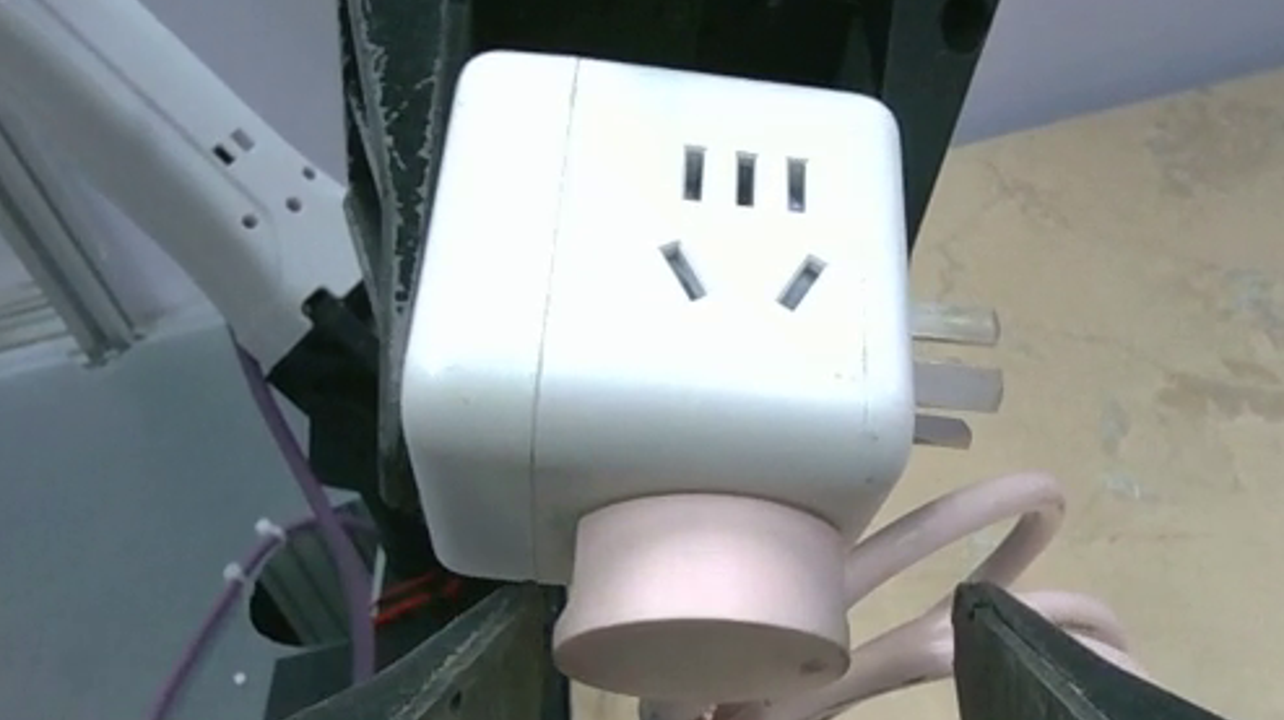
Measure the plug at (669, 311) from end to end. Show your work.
Real size ≈ 7.7 cm
Edges: (621, 690), (700, 74)
Size in the image = √((700 − 621)² + (690 − 74)²) = 621 px
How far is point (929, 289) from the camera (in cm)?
62.8
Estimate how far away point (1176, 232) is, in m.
0.62
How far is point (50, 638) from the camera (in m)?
0.53
